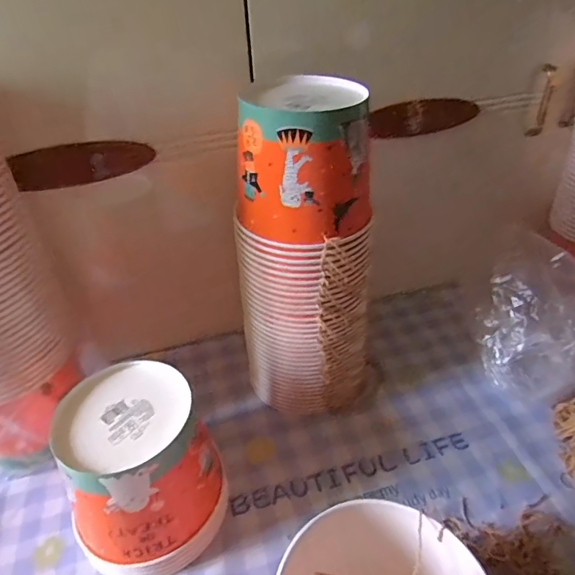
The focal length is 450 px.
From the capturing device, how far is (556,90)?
72.1 cm

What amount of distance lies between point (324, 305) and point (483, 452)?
300mm

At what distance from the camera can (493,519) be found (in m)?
0.522

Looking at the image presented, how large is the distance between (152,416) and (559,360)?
50.2cm

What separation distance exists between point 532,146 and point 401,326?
41.6cm

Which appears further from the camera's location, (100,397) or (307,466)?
(307,466)

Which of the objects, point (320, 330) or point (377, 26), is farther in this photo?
point (377, 26)

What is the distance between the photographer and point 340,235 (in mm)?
477

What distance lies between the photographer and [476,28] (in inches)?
37.68

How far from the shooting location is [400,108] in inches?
26.01

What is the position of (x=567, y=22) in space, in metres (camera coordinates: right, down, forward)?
(0.461, -0.437, 0.727)

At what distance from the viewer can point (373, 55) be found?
1214 mm

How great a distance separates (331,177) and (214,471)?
0.340 meters

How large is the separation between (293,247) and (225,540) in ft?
1.081

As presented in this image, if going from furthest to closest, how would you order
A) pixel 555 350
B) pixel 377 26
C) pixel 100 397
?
pixel 377 26 > pixel 555 350 > pixel 100 397

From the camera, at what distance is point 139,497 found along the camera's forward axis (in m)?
0.423

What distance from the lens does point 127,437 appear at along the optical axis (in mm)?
436

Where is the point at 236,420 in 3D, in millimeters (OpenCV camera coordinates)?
(-73, 191, 665)

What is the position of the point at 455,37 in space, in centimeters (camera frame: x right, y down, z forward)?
(38.5, -57.5, 101.7)

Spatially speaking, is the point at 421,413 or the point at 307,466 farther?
the point at 421,413

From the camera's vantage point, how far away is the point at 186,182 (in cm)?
95.1

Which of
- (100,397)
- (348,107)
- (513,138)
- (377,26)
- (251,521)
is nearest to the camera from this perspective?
(348,107)

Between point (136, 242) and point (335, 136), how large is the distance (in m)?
0.643
